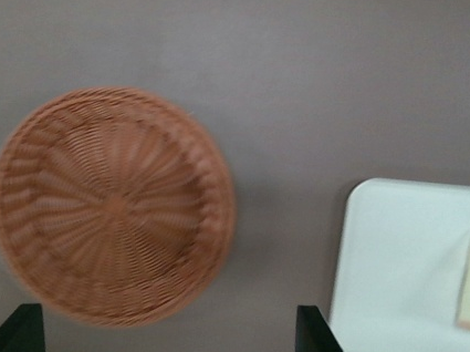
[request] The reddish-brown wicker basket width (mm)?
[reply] 289 mm
